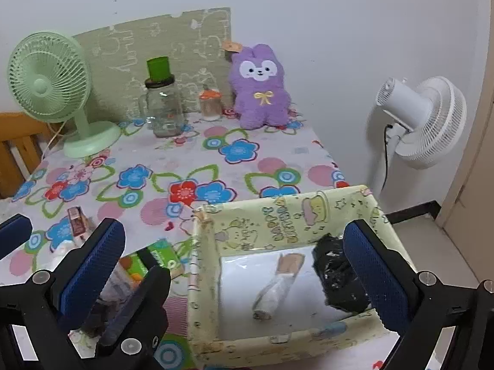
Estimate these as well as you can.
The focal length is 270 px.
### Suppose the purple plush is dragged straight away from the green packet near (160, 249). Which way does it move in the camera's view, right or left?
right

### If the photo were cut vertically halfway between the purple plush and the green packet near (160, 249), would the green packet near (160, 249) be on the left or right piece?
left

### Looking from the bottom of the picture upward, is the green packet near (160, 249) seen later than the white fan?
no

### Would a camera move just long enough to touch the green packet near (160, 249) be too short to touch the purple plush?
yes

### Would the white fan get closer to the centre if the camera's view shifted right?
yes

